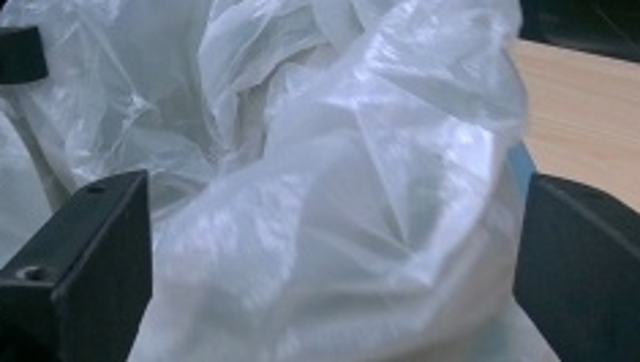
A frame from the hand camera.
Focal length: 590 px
**How far does the camera sit from the spot at pixel column 537, row 273?
[a] 4 inches
[b] 2 inches**
[a] 4 inches

**Say how far the spot at pixel column 584, row 330 is from the spot at pixel column 121, row 151.
[a] 9 inches
[b] 19 inches
[c] 38 inches
[d] 78 inches**
[a] 9 inches

**So how far away from us is the spot at pixel column 616, row 4 in this picture?
[a] 7 inches
[b] 63 inches
[c] 30 inches
[d] 14 inches**
[b] 63 inches

**Tell me the distance from the viewpoint to the spot at pixel column 573, row 58.
[a] 15 inches
[b] 20 inches**
[b] 20 inches

**Estimate how far from the lens the spot at pixel column 12, row 229 is.
[a] 9 inches
[b] 19 inches
[c] 38 inches
[d] 79 inches**
[a] 9 inches

**Estimate how far from the lens the spot at pixel column 584, row 330 is.
[a] 3 inches
[b] 2 inches**
[a] 3 inches

